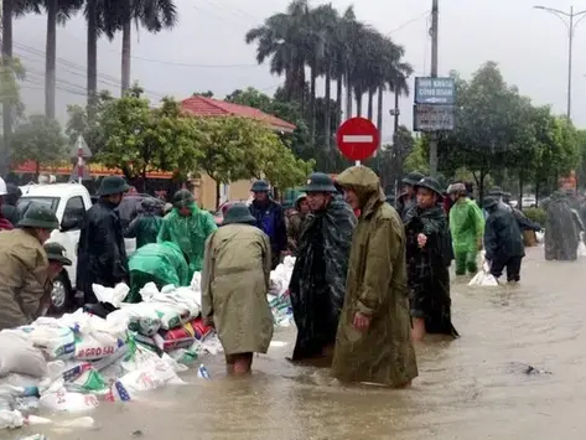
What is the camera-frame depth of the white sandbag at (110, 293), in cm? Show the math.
Edge pixels: (92, 290), (129, 290)
Actual size across the line of sight ≈ 32.4 cm
Size in pixels = 129 - 92 = 37 px
Focal length ≈ 980 px
Distance from the camera = focal length * actual size / size in pixels = 980 * 32.4 / 37 = 858.2 cm
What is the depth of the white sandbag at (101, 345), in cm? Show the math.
Edge pixels: (73, 351), (123, 341)
Actual size across the line of sight ≈ 36.6 cm
Size in pixels = sqrt((123 - 73)^2 + (351 - 341)^2) = 51 px
Distance from the camera = focal length * actual size / size in pixels = 980 * 36.6 / 51 = 703.3 cm
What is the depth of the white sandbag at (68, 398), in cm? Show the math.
Edge pixels: (44, 390), (93, 410)
Actual size across the line of sight ≈ 35.3 cm
Size in pixels = sqrt((93 - 44)^2 + (410 - 390)^2) = 53 px
Distance from the camera = focal length * actual size / size in pixels = 980 * 35.3 / 53 = 652.7 cm
